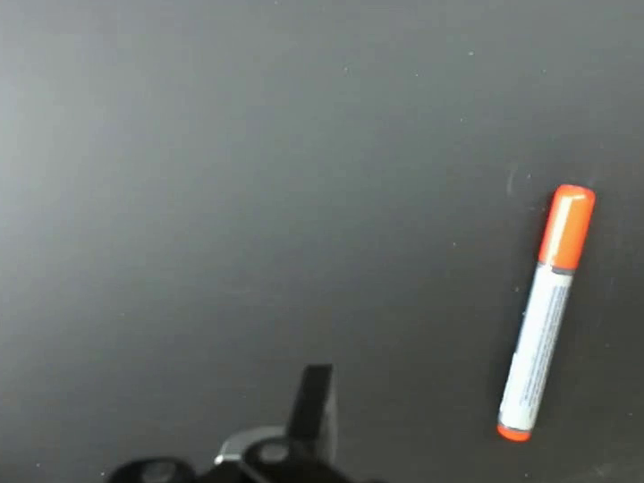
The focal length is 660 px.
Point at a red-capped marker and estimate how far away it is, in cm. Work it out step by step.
Pixel: (543, 324)
Edges: (513, 440), (577, 186)
Size in pixels = sqrt((577 - 513)^2 + (440 - 186)^2) = 262 px
True size: about 13.6 cm
Distance = focal length * true size / size in pixels = 660 * 13.6 / 262 = 34.3 cm
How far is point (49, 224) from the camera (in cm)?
30.8
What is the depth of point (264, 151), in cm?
30.0
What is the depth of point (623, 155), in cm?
30.6
